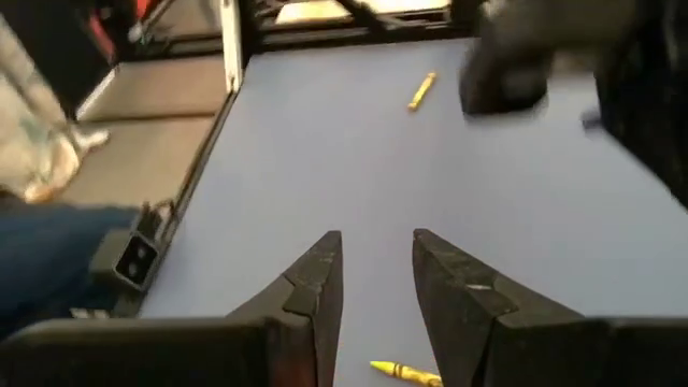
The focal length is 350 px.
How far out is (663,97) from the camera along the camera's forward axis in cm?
12.5

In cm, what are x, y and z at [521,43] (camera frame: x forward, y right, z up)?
(10.8, 5.6, 4.6)

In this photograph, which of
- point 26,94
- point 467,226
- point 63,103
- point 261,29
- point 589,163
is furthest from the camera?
point 63,103

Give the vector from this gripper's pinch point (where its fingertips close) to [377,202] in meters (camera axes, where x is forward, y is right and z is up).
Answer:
(0.269, 0.028, 0.009)

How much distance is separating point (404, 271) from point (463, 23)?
0.435 metres

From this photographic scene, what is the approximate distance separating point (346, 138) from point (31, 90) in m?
1.934

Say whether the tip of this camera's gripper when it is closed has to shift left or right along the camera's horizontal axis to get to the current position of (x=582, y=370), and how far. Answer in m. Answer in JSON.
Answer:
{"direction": "right", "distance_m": 0.018}

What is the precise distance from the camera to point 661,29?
11.1 centimetres

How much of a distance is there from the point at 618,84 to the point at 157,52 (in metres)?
0.715

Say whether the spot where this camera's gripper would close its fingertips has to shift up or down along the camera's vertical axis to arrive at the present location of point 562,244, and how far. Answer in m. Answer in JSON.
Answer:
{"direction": "down", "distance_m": 0.028}

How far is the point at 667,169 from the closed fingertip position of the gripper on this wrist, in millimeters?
118

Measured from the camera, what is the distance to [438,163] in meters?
0.401

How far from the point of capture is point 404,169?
40.3 cm

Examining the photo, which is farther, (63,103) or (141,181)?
(63,103)

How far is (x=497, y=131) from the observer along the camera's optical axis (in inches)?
16.59

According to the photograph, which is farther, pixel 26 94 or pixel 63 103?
pixel 63 103

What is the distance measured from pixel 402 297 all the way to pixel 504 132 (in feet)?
0.797

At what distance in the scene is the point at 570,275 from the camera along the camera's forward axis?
0.299 m

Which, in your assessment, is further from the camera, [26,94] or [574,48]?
[26,94]

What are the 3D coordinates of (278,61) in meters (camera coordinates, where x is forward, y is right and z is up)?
(0.598, -0.107, 0.224)

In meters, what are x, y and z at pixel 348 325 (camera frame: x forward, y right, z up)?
(0.299, 0.006, -0.112)

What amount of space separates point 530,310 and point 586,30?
93 mm

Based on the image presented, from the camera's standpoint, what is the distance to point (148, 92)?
2.172 meters

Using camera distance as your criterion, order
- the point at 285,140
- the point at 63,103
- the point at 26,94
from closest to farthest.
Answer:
the point at 285,140 < the point at 26,94 < the point at 63,103

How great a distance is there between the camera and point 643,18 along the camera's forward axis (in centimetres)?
11.4

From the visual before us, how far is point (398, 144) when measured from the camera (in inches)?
16.91
